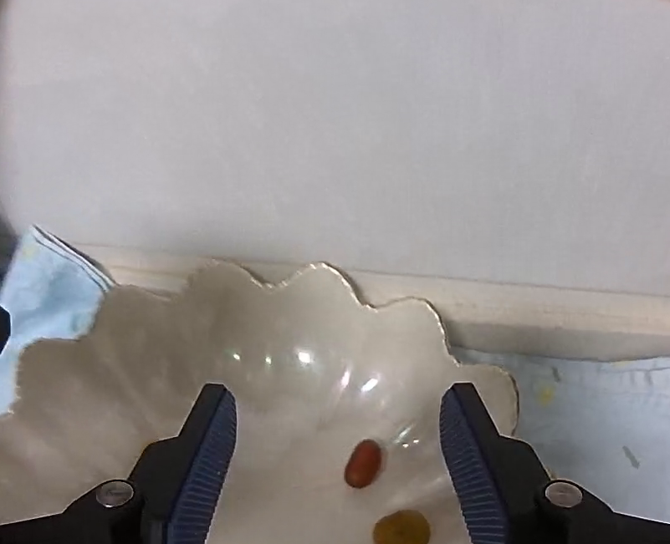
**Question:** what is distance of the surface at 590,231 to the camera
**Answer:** 26.9 cm.

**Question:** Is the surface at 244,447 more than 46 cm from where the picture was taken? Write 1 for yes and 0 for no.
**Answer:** 0

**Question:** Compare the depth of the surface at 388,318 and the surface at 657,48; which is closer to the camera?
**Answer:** The surface at 657,48.

